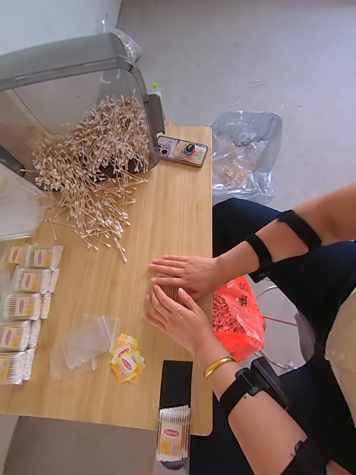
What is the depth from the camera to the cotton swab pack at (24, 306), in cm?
40.7
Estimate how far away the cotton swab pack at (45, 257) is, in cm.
45.1
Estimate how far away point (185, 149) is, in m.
0.525
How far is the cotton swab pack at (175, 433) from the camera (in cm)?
34.5
